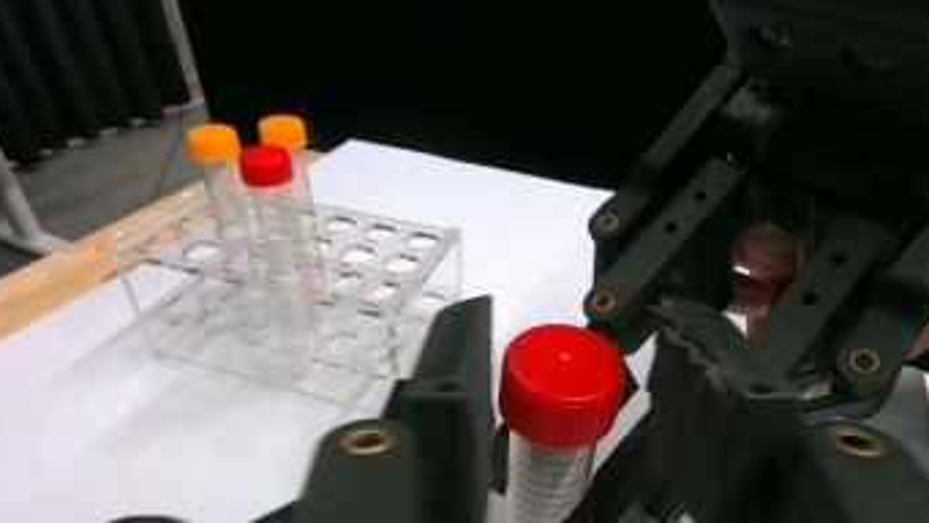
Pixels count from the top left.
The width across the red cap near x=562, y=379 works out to 19 mm.
